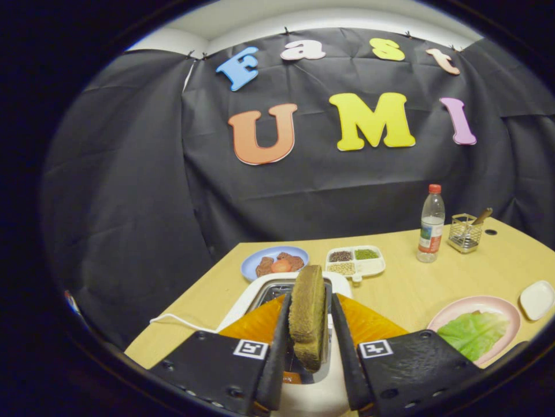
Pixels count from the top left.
What's the distance from my viewpoint to the surface at (266, 233)? Tell me briefly.
=> Roughly 83 centimetres from the viewpoint.
Please determine how far apart the surface at (430, 146) and the surface at (174, 270) are. Tell me briefly.
=> Somewhere around 130 centimetres.
Estimate the distance from the camera to the surface at (247, 92). Tell me briefly.
=> About 74 centimetres.
depth of the surface at (174, 270)
Tell me briefly.
=> That's 68 centimetres.
What is the distance between the camera and the surface at (291, 128)? Tell me briefly.
=> About 74 centimetres from the camera.
At what distance from the camera does the surface at (223, 139) appear? Tell me briefly.
=> I'd estimate 79 centimetres.
Is the separation between the surface at (430, 146) and the camera under 40 centimetres?
=> No.
